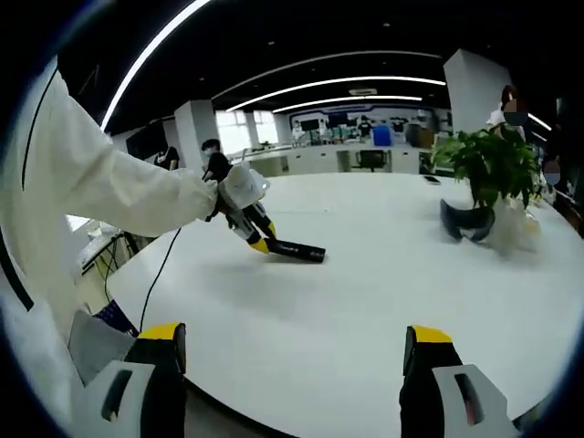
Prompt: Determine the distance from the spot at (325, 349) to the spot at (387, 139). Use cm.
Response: 296.5cm

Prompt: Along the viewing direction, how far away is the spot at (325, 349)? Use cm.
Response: 23.1cm

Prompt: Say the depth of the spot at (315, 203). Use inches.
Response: 28.0in

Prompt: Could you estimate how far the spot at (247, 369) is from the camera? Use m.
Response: 0.219m

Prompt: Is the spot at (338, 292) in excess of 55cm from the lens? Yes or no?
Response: no

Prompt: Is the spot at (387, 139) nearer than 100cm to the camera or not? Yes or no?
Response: no

